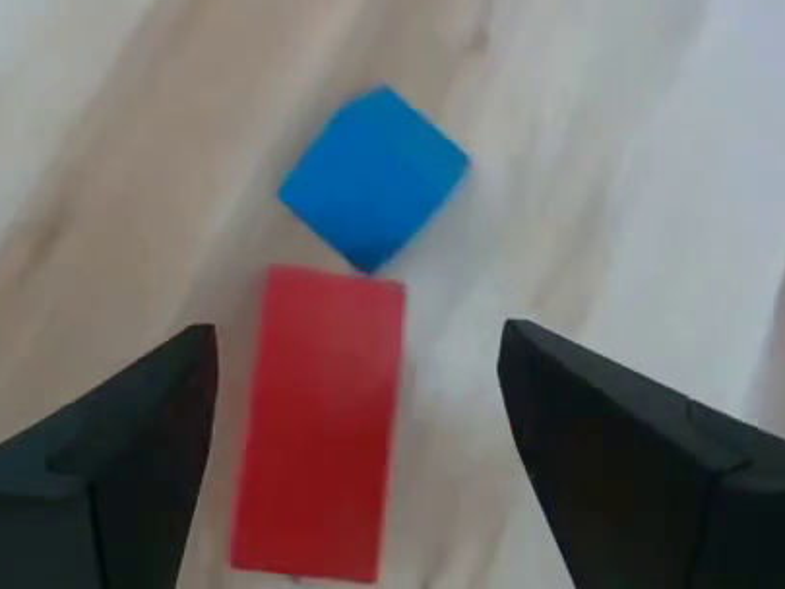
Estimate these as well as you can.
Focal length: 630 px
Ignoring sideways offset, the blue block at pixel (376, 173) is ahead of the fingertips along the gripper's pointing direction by 48 millimeters.
